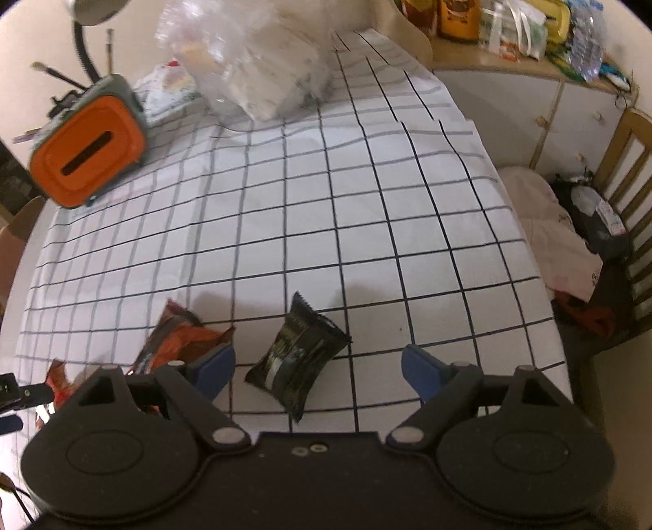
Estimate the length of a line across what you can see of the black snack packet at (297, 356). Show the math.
Actual size ~ 6.5 cm
Endpoints: (272, 396), (324, 315)
Apparent size = sqrt((324 - 272)**2 + (396 - 315)**2) = 96 px
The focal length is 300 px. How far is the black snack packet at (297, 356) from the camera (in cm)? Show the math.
Distance = focal length * actual size / apparent size = 300 * 6.5 / 96 = 20.3 cm
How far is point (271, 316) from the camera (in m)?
0.241
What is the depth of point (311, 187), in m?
0.297
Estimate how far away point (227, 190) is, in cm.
31.9
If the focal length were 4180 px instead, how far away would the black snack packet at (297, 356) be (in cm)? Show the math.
Distance = focal length * actual size / apparent size = 4180 * 6.5 / 96 = 283.0 cm
